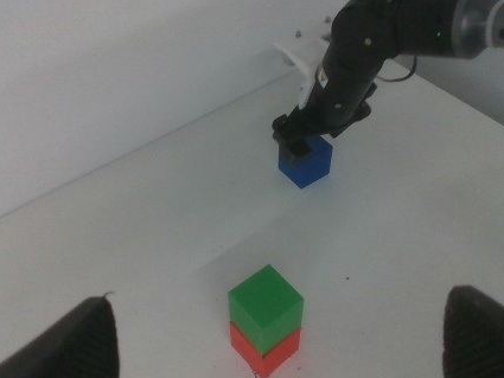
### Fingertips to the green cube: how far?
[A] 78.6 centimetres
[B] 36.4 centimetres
B

